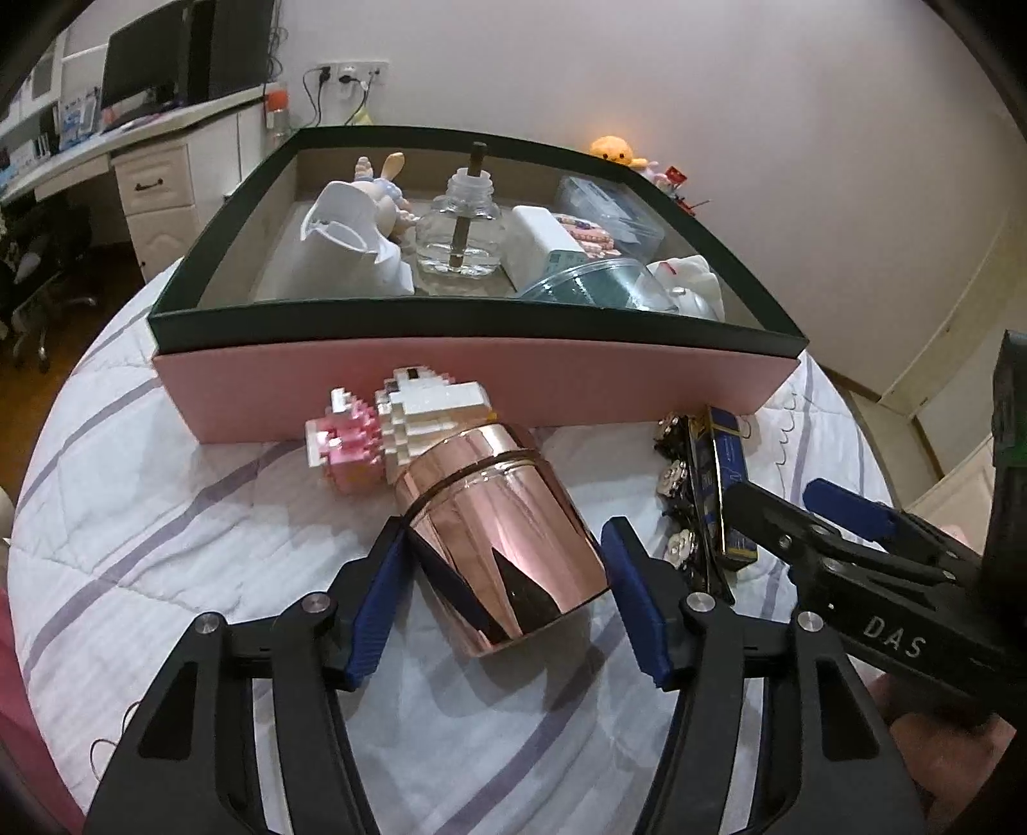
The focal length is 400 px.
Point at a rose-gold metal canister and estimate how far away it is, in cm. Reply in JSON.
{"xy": [508, 552], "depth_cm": 8.8}
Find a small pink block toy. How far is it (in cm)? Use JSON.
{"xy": [344, 442], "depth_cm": 10.1}
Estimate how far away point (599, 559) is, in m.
0.097
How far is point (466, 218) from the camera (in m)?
0.178
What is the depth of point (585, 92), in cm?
91.5
